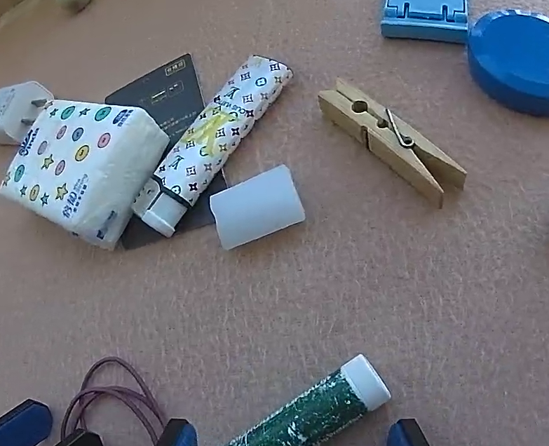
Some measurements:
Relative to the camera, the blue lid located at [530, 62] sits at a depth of 14 cm.
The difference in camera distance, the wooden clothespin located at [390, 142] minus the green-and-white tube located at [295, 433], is 3 cm.
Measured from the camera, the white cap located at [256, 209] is 16 cm away.
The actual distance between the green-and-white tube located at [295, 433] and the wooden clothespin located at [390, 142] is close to 10 cm.
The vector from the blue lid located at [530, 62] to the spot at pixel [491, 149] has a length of 4 cm.
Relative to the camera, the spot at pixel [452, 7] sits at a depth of 17 cm.
